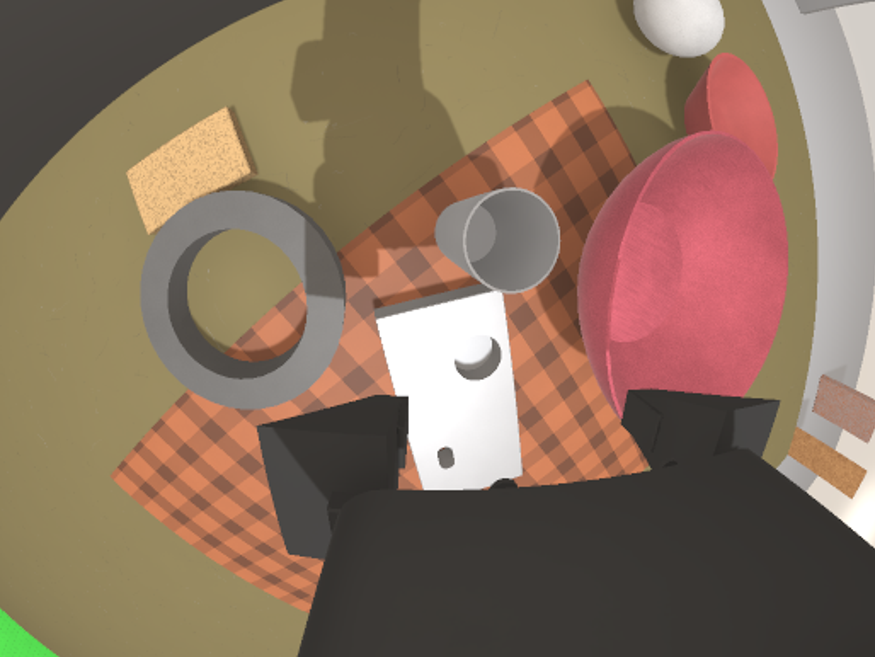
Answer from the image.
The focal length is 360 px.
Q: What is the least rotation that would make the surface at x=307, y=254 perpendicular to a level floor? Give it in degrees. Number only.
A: 90
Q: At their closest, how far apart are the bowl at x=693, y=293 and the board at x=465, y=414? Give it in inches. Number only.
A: 1.5
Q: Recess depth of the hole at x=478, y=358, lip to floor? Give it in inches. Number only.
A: 0.6
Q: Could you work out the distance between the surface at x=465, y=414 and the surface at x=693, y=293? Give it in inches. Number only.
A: 7.5
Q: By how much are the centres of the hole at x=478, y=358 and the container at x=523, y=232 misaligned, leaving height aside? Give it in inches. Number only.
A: 2.6
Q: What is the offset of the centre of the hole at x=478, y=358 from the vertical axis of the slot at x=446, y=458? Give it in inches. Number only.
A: 2.6
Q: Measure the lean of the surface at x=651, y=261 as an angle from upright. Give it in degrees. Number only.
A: 90
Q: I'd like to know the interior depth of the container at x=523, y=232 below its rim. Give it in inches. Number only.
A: 2.5
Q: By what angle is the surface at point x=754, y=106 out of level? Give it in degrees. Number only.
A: 61
